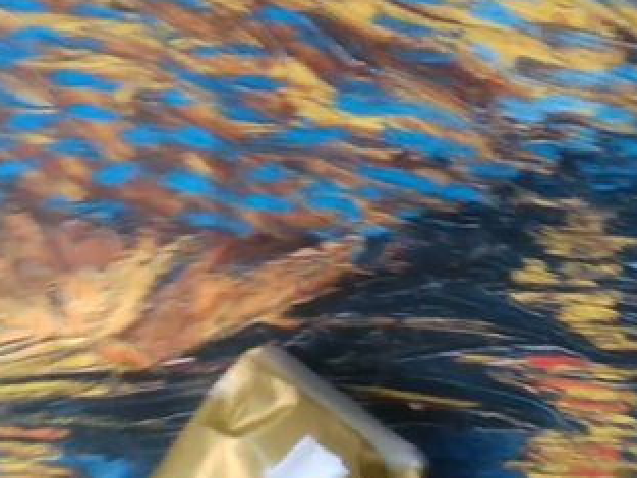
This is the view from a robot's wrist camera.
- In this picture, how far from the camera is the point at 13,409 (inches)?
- 16.5 inches.
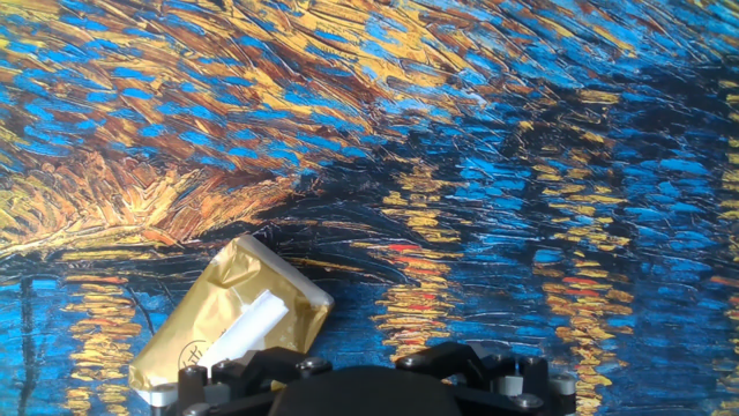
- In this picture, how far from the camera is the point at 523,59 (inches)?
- 16.1 inches.
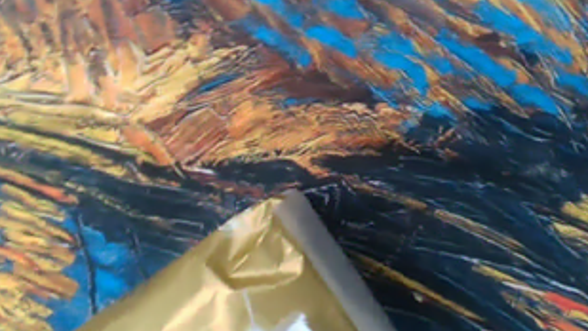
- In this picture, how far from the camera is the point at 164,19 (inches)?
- 14.4 inches.
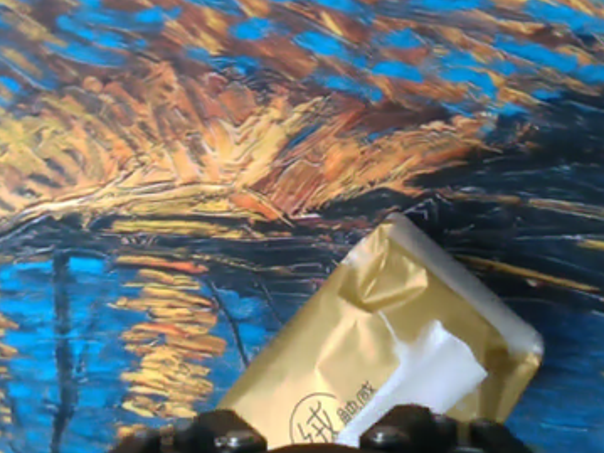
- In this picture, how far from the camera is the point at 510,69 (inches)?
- 12.7 inches.
